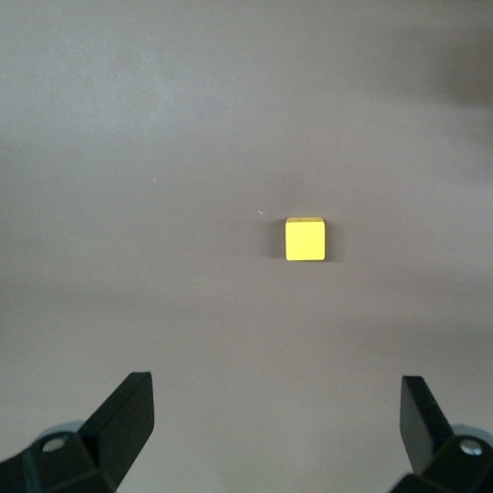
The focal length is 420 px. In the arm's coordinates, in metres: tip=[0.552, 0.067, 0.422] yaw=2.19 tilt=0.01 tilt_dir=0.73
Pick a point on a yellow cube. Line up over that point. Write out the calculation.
Yellow cube: at (304, 233)
Where the gripper would land: (297, 241)
Error right in the picture: about 0.010 m
Error up in the picture: about 0.010 m
Picture right, in the arm's axes = (cos(yaw), sin(yaw)) = (cos(2.19), sin(2.19)) = (-0.580, 0.814)
Picture up, in the arm's axes = (-sin(yaw), cos(yaw)) = (-0.814, -0.580)
Move = error right * picture right + error up * picture up = 0.010 * (-0.580, 0.814) + 0.010 * (-0.814, -0.580) = (-0.014, 0.002) m
Goal = tip + move = (0.552, 0.067) + (-0.014, 0.002) = (0.538, 0.069) m
Distance to move = sqrt((-0.014)^2 + 0.002^2) = 0.014 m
Already lined up (within 0.02 m)? 0.014 < 0.02, so yes
